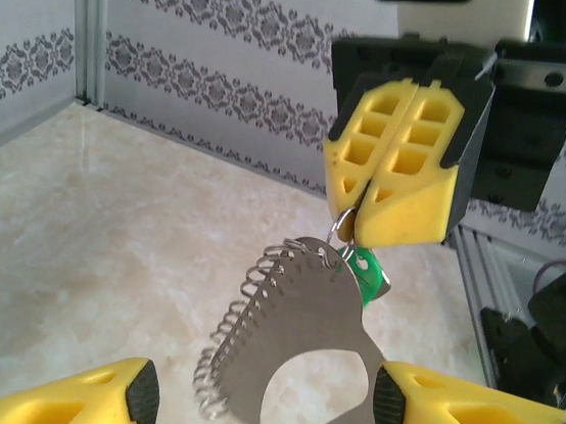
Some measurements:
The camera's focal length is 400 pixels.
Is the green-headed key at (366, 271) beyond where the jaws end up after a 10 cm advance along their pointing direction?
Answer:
No
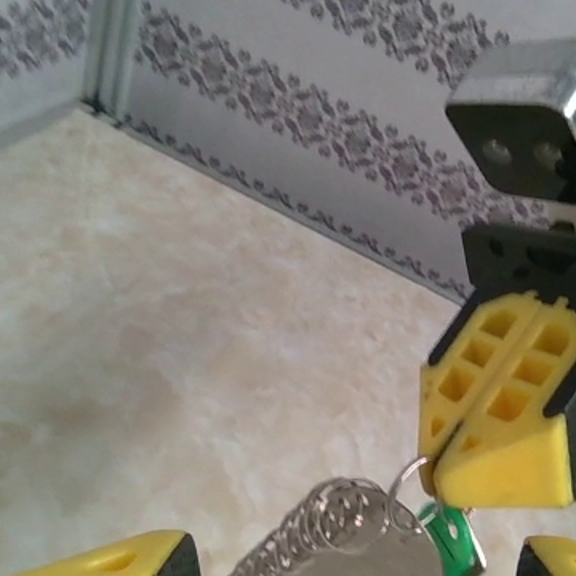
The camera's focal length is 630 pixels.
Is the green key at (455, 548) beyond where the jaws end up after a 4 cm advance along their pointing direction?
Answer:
Yes
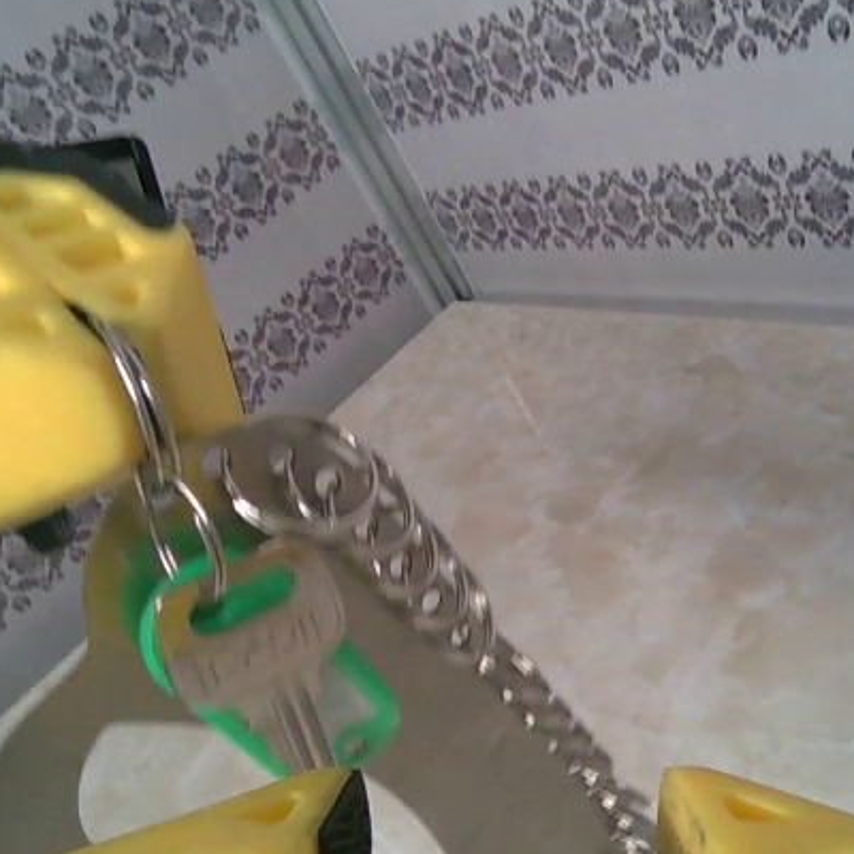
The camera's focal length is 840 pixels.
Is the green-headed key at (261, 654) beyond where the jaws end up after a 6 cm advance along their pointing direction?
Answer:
No
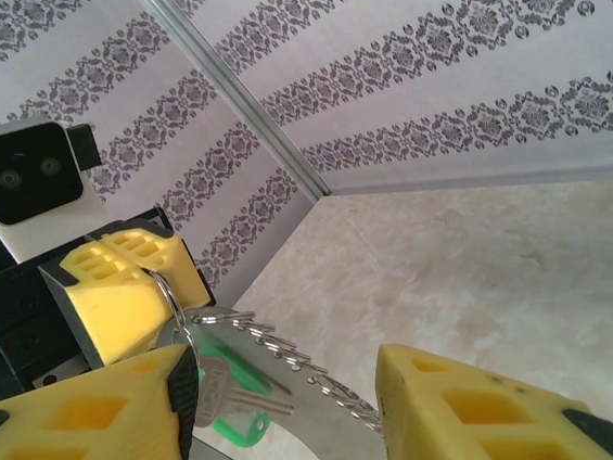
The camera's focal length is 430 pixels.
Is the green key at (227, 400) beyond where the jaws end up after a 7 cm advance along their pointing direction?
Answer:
No
